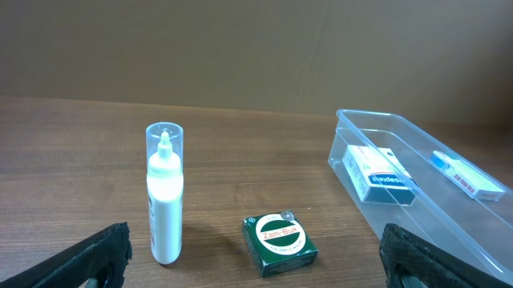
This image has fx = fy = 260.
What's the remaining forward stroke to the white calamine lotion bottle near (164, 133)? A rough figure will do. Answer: 0.12 m
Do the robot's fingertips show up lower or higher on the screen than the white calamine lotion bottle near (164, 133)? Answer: lower
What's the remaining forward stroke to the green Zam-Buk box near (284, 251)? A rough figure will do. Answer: 0.12 m
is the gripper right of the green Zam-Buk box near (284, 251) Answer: nope
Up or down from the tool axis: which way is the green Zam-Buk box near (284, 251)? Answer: down
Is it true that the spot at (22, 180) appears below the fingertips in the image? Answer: nope
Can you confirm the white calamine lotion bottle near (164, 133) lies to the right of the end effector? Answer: nope
